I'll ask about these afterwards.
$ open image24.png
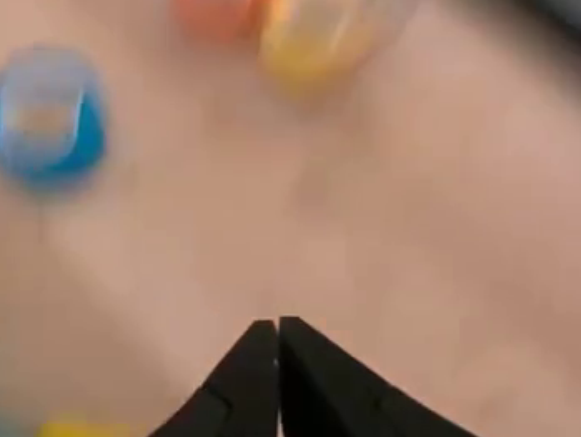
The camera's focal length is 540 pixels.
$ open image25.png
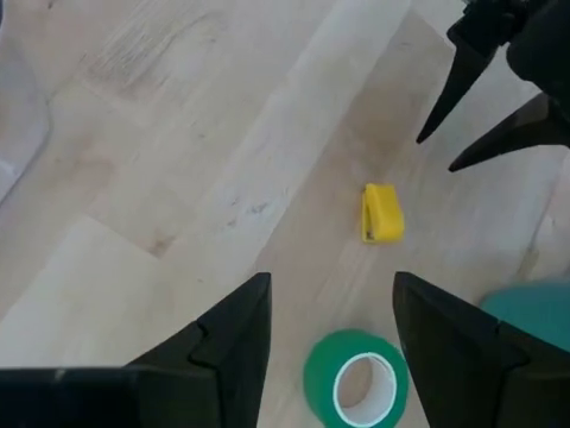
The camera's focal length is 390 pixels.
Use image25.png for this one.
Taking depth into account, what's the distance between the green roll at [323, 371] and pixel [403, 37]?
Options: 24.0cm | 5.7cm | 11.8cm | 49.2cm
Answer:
24.0cm
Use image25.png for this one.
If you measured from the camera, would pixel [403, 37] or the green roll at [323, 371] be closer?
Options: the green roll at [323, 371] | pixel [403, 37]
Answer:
the green roll at [323, 371]
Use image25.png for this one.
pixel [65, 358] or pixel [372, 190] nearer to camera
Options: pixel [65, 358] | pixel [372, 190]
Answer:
pixel [65, 358]
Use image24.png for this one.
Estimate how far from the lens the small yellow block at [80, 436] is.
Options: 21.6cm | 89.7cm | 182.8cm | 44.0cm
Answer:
21.6cm
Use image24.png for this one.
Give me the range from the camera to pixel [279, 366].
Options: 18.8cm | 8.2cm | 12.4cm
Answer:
8.2cm
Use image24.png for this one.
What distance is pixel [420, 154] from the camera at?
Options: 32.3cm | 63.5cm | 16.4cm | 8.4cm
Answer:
32.3cm
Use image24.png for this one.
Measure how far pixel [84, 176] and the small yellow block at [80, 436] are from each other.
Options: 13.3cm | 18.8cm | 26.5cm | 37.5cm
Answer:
13.3cm
